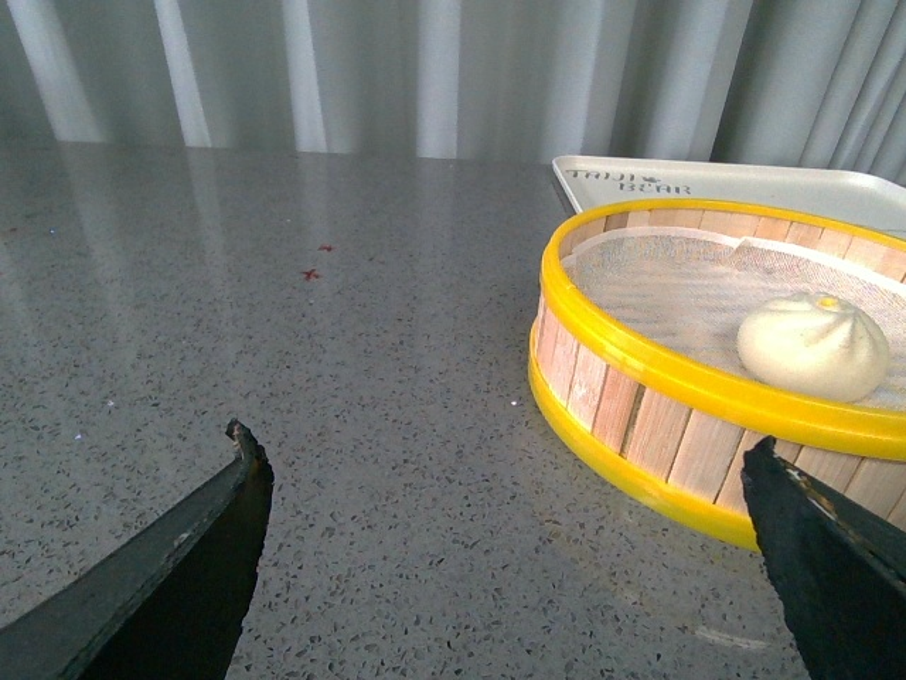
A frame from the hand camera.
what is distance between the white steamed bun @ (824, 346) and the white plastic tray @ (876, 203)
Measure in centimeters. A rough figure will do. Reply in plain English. ~53 centimetres
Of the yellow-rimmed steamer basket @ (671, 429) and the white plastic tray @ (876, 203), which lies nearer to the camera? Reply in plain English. That would be the yellow-rimmed steamer basket.
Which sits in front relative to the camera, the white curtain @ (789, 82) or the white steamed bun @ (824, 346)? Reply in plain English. The white steamed bun is in front.
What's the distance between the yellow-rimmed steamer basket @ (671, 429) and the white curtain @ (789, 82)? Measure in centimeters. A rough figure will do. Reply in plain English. Estimated: 62 centimetres.
